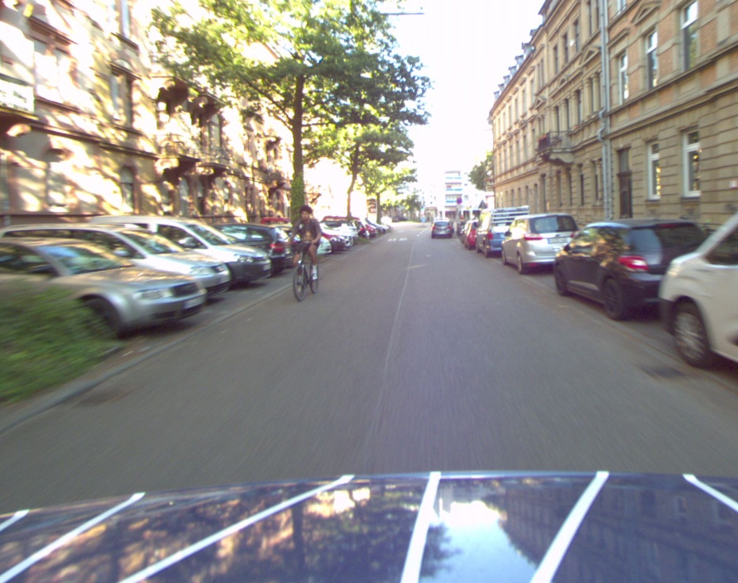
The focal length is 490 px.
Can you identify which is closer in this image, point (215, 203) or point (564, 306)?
point (564, 306)

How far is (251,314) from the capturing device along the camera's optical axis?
1020cm

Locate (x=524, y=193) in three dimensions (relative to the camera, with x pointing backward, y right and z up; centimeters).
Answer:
(-3619, 1219, 757)

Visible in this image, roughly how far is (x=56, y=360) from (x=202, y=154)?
75.4ft

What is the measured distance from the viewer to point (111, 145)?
19.9 metres

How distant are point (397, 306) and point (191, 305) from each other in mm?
3645

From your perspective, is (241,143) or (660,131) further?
(241,143)

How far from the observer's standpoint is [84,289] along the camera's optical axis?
24.1 feet

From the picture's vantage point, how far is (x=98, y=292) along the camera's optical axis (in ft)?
23.9

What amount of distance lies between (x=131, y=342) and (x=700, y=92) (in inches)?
582

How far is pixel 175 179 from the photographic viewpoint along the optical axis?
25082 mm

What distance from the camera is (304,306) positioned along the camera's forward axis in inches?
419

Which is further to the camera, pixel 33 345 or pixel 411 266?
pixel 411 266

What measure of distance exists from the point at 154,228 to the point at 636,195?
1562 cm

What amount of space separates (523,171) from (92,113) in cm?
2789

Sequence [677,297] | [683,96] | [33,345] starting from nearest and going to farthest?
[677,297] < [33,345] < [683,96]

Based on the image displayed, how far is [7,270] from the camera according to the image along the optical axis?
311 inches

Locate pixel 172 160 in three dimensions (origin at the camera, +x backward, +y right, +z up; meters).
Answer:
(-23.10, -8.62, 6.04)

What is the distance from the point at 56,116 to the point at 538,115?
24886 millimetres

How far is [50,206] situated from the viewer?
56.9ft

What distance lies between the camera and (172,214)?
25.2m

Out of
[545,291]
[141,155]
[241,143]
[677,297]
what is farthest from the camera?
[241,143]

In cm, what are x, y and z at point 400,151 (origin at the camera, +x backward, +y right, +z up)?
(-3544, 250, 1038)
